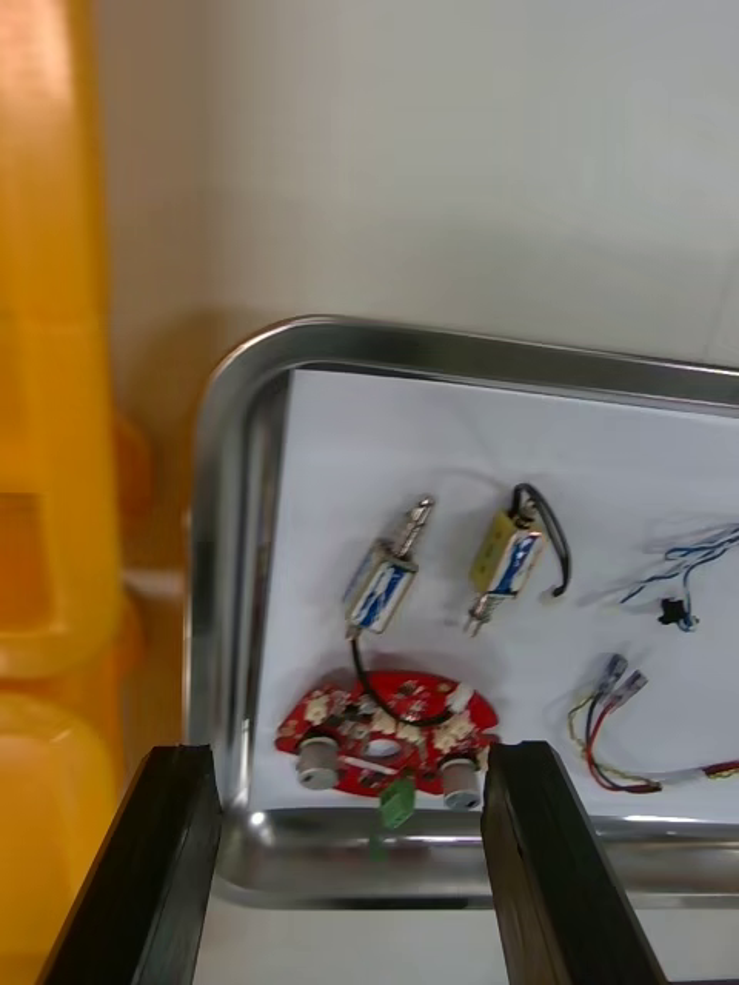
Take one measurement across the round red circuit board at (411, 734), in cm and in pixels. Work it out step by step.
Actual size ≈ 9.2 cm
Edges: (277, 734), (493, 734)
Size in the image = 493 - 277 = 216 px
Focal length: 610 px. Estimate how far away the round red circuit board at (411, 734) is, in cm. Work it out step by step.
Distance from the camera = focal length × actual size / size in the image = 610 × 9.2 / 216 = 26.0 cm
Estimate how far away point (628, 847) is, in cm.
29.7
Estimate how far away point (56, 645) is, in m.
0.153
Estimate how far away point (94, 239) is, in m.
0.119
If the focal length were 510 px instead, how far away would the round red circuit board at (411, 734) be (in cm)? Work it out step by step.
Distance from the camera = focal length × actual size / size in the image = 510 × 9.2 / 216 = 21.7 cm
